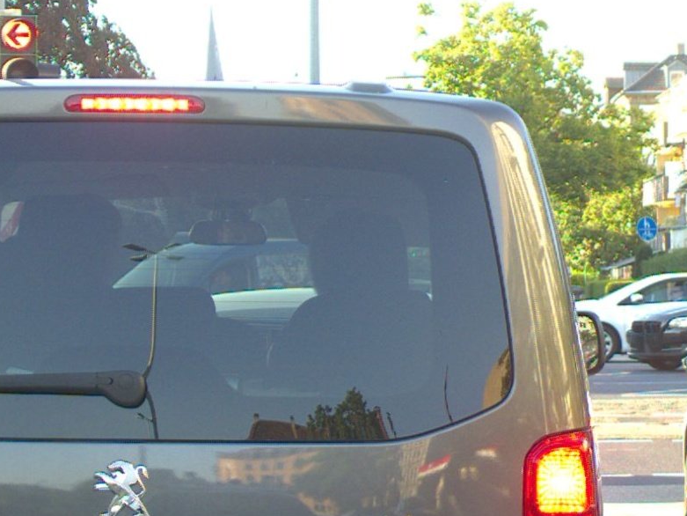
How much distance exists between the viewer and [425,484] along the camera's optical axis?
17.8ft

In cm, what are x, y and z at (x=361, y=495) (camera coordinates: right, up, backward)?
(3, -43, -546)

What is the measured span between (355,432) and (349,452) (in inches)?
6.5

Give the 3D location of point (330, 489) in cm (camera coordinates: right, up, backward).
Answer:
(-2, -42, -551)

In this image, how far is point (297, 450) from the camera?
551cm

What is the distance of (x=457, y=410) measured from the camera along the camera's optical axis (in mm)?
5626

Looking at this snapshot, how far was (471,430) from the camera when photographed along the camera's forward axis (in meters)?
5.48

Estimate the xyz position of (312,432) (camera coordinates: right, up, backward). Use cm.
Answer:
(-6, -31, -546)

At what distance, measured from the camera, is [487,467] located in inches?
217

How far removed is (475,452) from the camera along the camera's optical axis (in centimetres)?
549

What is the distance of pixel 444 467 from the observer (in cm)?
549

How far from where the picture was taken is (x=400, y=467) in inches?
216

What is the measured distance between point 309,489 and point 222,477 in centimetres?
16

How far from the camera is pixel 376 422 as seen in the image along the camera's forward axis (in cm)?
553
